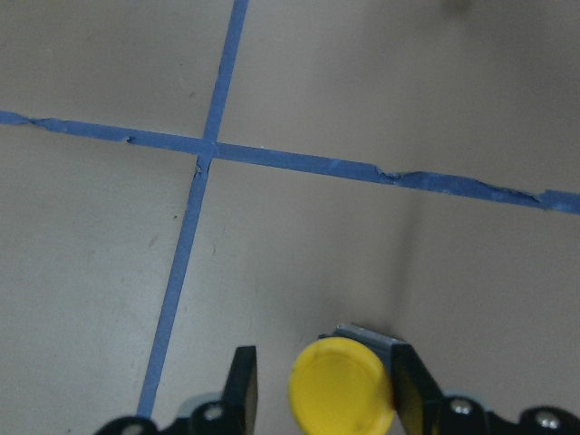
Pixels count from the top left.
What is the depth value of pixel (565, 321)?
19.5 cm
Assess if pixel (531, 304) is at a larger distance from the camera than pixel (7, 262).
no
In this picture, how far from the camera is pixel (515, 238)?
20.6 cm
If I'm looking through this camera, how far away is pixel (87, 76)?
29.8 cm
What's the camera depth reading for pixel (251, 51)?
26.2 cm
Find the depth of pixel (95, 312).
27.0 cm
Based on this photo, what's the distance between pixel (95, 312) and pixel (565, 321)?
26.4 cm
